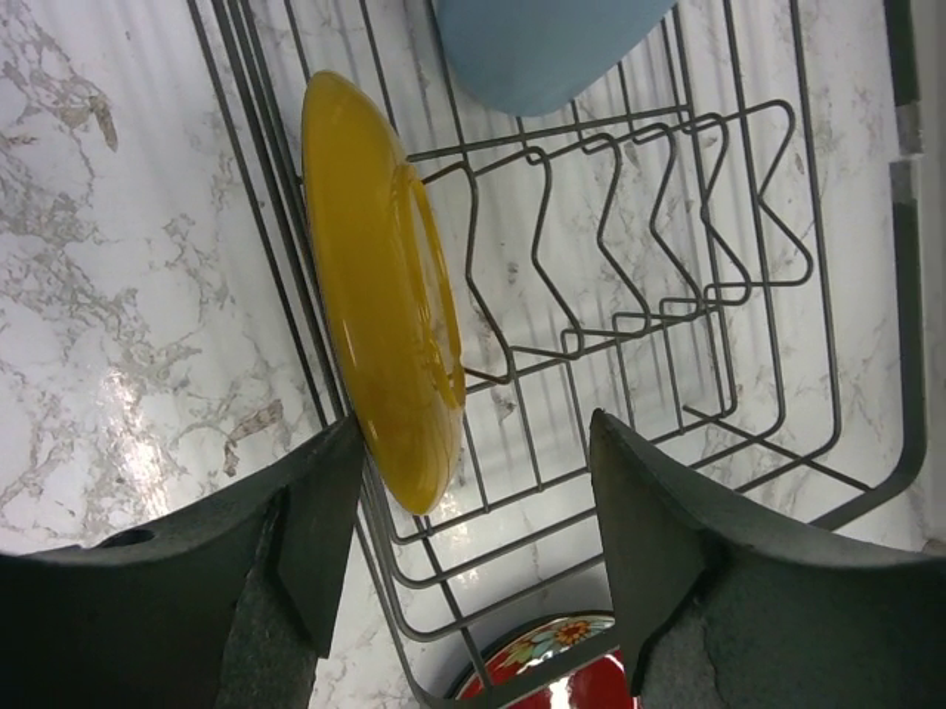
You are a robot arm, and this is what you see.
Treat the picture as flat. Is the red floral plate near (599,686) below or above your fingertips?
below
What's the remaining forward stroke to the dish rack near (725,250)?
19.1 centimetres
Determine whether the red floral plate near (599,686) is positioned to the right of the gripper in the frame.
yes
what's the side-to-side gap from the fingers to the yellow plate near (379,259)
left 2.0 centimetres
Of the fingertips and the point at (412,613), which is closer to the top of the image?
the fingertips
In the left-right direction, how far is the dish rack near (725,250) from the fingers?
right 14.9 centimetres
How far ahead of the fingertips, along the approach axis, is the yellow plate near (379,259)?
1.6 centimetres
